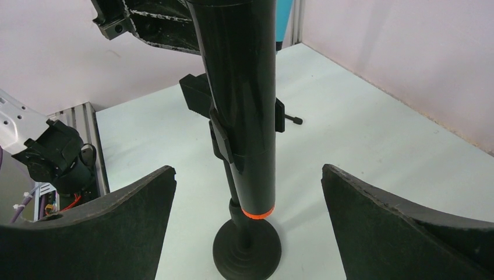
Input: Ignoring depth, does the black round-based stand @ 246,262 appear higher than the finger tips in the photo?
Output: No
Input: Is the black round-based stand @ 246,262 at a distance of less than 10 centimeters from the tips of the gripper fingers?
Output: No
